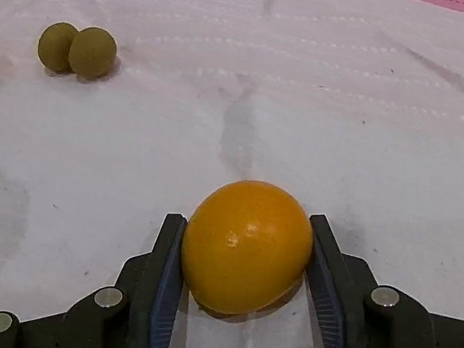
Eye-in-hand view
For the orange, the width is 0.037 meters.
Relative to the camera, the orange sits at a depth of 0.093 meters.
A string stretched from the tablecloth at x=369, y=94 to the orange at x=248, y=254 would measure 0.108 meters.
